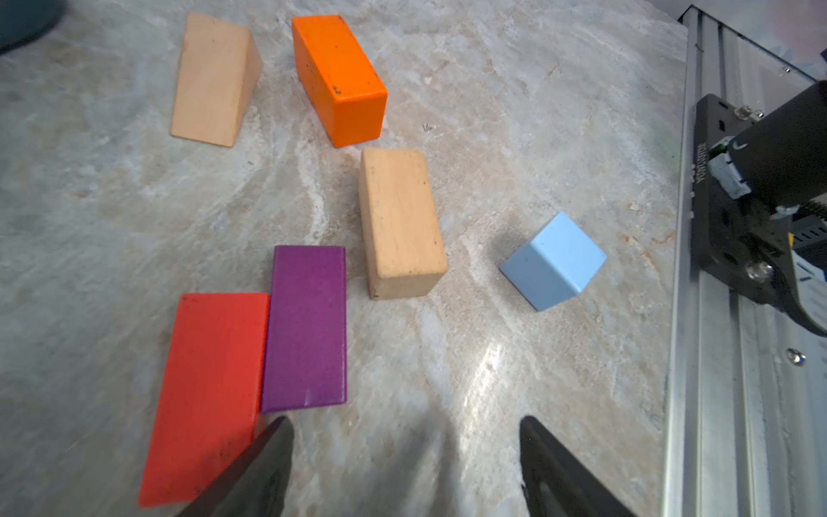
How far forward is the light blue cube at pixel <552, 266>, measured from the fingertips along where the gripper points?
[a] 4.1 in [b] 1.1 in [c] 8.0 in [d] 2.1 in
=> d
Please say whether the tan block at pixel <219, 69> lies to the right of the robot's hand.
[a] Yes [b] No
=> b
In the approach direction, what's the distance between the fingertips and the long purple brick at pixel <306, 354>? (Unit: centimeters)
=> 1.8 cm
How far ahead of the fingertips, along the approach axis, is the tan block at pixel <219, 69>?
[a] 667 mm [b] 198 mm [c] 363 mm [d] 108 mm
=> d
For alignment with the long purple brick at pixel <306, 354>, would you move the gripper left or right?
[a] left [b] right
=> a
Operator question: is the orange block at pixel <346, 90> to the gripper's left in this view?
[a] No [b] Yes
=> b
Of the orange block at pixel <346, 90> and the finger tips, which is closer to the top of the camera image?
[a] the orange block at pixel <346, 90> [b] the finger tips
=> a
